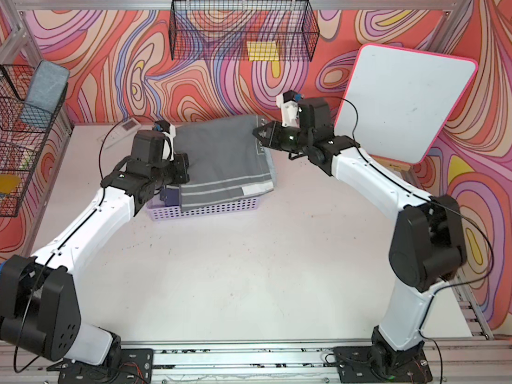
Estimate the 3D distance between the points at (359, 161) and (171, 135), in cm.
40.2
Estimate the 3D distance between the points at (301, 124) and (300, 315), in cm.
46.6
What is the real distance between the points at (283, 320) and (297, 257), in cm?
16.5
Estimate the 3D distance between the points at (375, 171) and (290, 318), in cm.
44.3
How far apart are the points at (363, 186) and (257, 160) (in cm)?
34.7
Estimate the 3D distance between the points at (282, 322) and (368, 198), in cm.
41.4
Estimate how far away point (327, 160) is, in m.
0.669
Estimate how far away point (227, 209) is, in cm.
97.4
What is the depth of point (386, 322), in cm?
64.5
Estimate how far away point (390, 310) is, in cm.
63.0
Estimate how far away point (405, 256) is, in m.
0.516
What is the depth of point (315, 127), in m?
0.710
